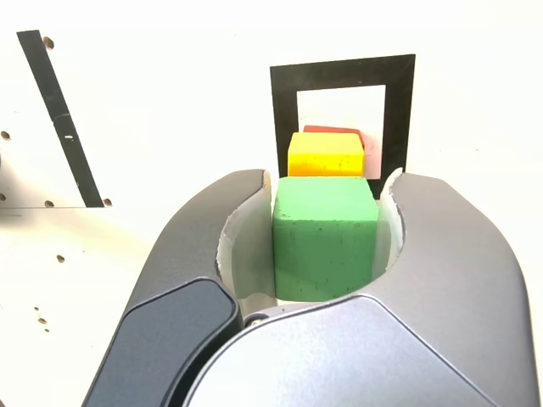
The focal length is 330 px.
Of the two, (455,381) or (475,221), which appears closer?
(455,381)

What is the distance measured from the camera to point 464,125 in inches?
9.10

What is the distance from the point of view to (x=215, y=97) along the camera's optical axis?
248 millimetres

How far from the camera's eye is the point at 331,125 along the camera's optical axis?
24.5cm

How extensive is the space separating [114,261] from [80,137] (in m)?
0.131

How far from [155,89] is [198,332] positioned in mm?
232

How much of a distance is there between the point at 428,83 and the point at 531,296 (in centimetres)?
21.1

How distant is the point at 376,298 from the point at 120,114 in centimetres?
26.4

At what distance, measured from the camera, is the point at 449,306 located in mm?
58

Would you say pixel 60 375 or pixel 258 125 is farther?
pixel 60 375

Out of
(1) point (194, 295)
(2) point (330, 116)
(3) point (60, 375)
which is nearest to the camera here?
(1) point (194, 295)

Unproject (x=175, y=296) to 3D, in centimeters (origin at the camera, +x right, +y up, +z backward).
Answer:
(-2.0, -2.0, -7.0)

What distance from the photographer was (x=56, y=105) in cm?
27.0

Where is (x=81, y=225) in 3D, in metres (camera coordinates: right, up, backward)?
(-0.186, -0.021, -0.325)

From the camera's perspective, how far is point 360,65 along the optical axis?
0.224m

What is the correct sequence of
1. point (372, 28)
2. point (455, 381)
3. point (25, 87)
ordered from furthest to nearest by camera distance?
point (25, 87), point (372, 28), point (455, 381)

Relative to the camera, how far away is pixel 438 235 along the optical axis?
7.3 centimetres

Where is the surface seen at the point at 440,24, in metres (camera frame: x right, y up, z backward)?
(0.108, 0.113, -0.206)

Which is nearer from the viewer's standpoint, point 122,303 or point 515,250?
point 515,250

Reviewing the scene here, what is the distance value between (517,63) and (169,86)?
0.237 meters

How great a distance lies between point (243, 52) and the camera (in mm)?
231

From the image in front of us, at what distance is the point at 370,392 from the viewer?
48 millimetres

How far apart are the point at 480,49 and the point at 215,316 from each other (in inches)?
9.36
